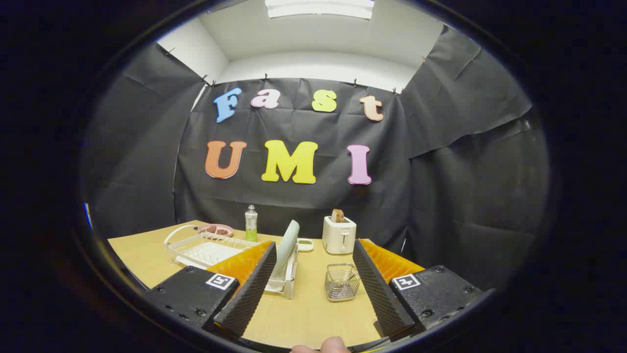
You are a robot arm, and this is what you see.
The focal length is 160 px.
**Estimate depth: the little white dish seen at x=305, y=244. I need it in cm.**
That's 71.2 centimetres.

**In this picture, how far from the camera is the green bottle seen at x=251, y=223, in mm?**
Estimated at 682 millimetres.

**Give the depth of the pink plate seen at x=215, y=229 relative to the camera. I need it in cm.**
The depth is 73.0 centimetres.

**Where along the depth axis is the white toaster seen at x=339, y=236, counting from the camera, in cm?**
62.4 centimetres, roughly.

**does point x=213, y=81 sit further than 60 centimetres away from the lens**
Yep

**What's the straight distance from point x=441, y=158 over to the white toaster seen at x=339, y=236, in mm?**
About 722 millimetres apart.

